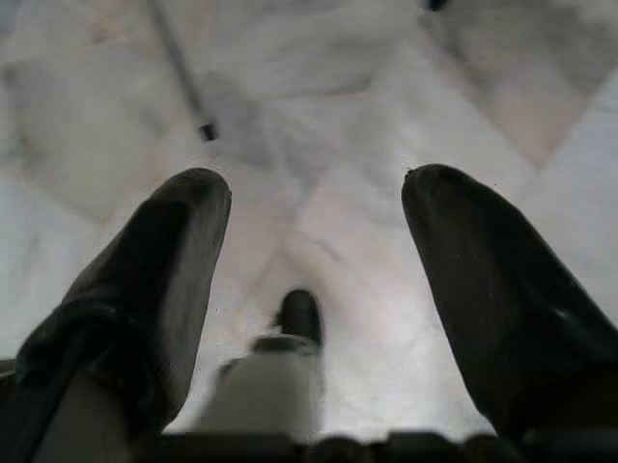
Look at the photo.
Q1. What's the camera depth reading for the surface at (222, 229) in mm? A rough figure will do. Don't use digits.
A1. One hundred one millimetres.

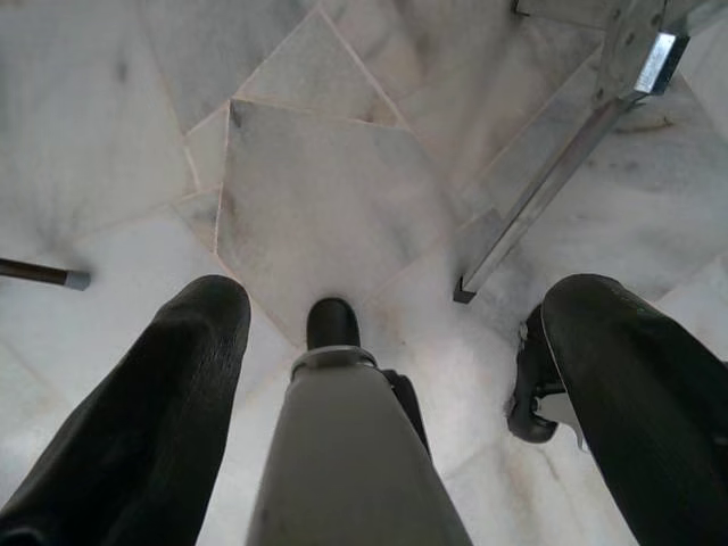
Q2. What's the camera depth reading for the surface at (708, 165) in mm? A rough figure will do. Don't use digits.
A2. Six hundred thirty-three millimetres.

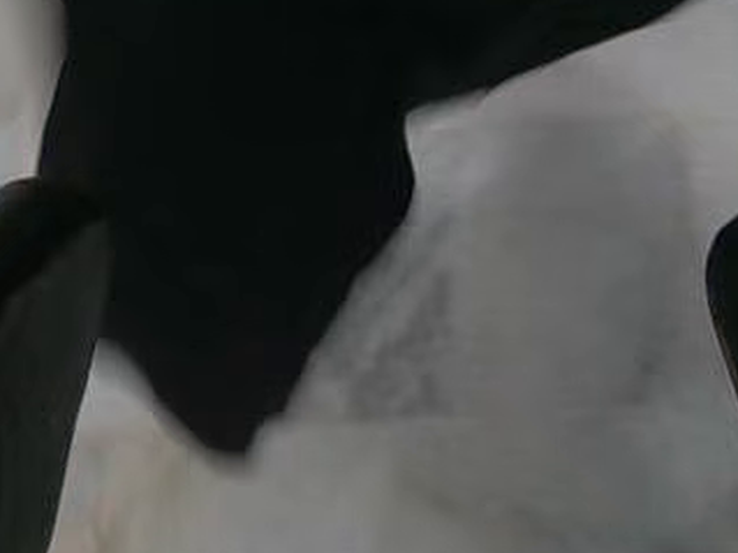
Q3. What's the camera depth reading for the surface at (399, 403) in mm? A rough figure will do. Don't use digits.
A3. Seven hundred forty-six millimetres.

